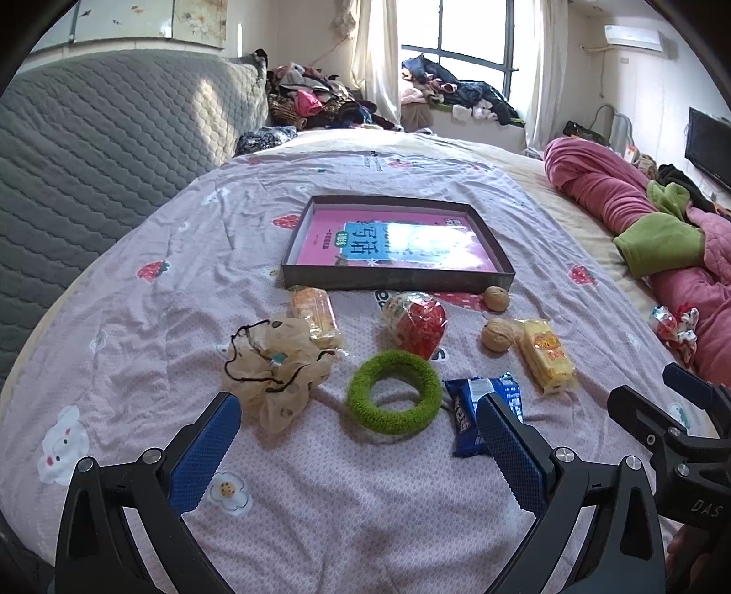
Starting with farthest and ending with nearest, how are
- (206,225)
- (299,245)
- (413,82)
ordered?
(413,82) > (206,225) > (299,245)

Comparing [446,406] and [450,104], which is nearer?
[446,406]

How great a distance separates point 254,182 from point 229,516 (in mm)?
689

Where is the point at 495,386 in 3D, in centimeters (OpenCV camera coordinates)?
(11.0, 6.0, 20.7)

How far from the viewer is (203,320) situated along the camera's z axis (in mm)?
284

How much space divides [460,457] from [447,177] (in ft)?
2.27

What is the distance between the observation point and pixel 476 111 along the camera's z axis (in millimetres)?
2103

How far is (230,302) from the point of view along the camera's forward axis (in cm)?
31.0

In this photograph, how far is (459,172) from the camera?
0.73 m

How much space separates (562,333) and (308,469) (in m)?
0.32

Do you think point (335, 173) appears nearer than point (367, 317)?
No

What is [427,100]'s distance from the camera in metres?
2.08

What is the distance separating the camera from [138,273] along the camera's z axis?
0.35 m

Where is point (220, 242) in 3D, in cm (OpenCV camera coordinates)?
(-23.3, -11.7, 41.8)

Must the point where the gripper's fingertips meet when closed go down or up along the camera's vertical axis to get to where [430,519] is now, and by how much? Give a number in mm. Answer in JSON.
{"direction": "down", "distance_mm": 103}

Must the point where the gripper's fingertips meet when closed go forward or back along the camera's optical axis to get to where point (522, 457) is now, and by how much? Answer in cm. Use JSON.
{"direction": "back", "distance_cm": 6.3}

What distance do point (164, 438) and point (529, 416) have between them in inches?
12.37

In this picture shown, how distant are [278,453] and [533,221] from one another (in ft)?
2.10

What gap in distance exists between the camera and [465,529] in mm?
140

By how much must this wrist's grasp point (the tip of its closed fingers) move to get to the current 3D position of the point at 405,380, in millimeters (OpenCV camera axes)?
(38, 23, 104)

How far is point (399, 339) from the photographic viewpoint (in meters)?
0.26

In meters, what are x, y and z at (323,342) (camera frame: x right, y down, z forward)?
(-0.033, 0.026, 0.249)

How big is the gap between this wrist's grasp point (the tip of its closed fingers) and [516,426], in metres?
0.07

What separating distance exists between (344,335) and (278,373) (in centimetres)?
10.8

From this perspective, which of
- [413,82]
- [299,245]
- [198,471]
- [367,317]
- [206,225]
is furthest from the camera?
[413,82]

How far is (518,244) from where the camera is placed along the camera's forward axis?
43.0 centimetres

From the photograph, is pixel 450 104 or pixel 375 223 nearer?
pixel 375 223
